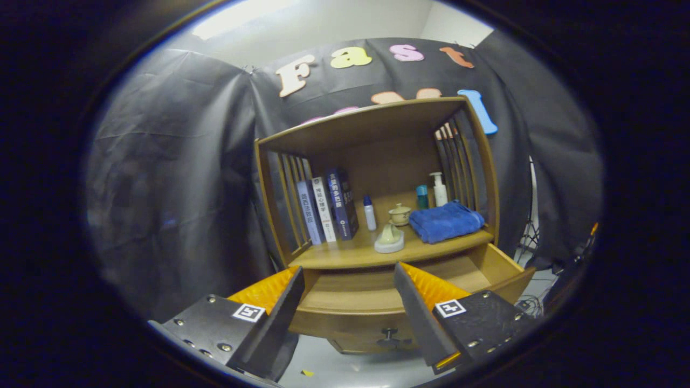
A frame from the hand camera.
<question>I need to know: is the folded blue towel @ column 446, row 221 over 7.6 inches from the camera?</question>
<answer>Yes</answer>
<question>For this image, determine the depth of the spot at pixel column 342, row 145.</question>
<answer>25 inches</answer>
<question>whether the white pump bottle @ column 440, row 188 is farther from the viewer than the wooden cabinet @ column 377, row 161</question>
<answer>No</answer>
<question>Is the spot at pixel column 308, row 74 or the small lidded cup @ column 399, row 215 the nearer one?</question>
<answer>The small lidded cup @ column 399, row 215</answer>
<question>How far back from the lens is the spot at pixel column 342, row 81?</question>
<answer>29 inches</answer>
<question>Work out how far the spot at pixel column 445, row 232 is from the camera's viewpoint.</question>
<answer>15 inches</answer>
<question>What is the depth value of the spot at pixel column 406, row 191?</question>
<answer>27 inches</answer>
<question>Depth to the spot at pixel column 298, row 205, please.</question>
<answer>23 inches</answer>
